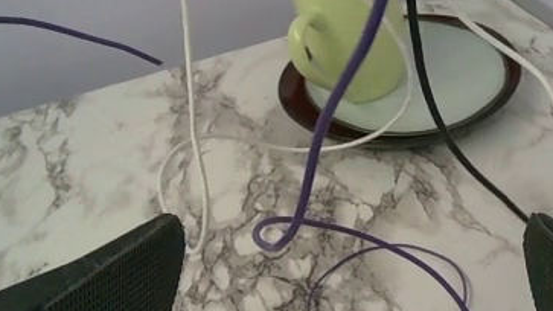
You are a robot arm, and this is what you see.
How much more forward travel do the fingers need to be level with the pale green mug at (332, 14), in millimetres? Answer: 268 mm in the pointing direction.
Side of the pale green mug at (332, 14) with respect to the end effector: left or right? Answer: I'm going with left.
